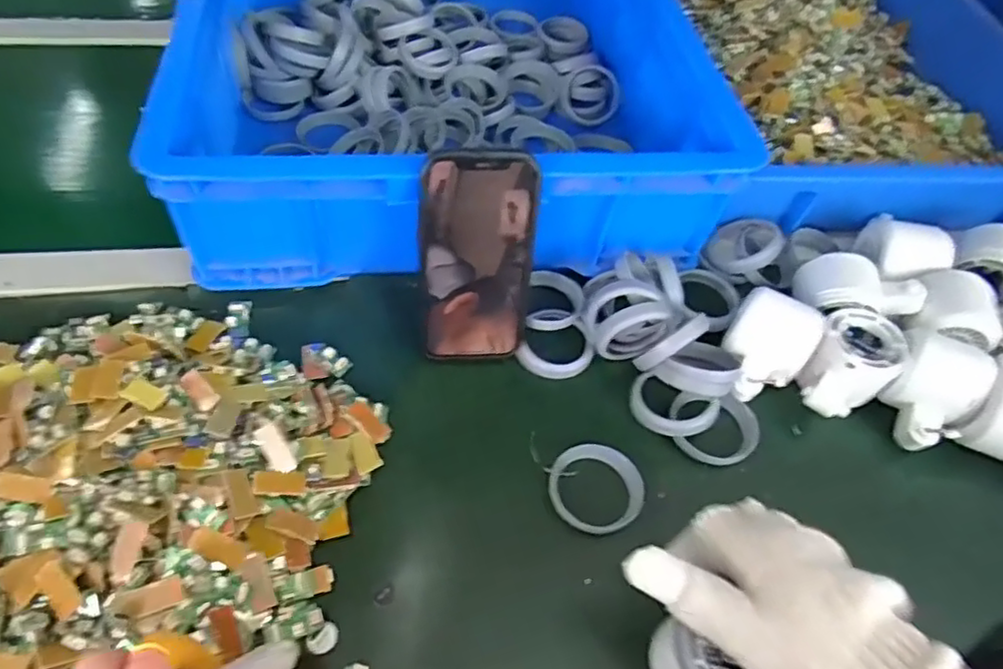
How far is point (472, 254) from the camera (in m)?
0.422
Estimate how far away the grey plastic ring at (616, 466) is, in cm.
41.3
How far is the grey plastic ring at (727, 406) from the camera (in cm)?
44.1
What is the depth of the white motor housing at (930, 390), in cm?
44.4
